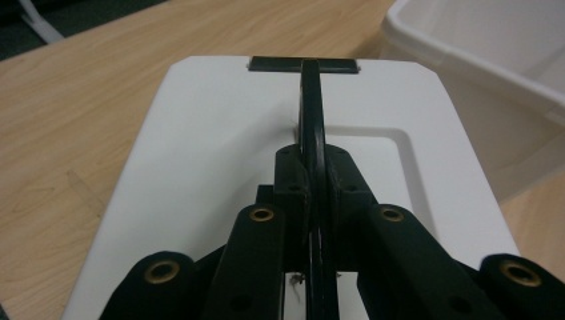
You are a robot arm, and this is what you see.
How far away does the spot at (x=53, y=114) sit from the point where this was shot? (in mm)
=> Around 293 mm
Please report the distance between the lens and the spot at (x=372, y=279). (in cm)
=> Around 6.5 cm
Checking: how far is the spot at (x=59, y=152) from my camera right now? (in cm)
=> Around 26.8 cm
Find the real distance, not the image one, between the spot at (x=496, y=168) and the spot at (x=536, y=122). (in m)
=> Around 0.058 m
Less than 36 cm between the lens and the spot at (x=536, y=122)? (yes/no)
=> Yes
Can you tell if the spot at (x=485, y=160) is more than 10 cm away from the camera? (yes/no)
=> Yes
